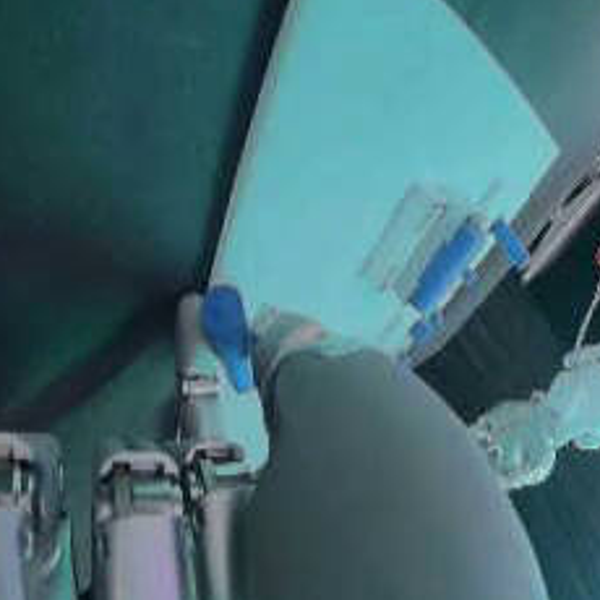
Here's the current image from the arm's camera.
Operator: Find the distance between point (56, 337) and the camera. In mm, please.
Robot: 90 millimeters
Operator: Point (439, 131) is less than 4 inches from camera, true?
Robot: Nope
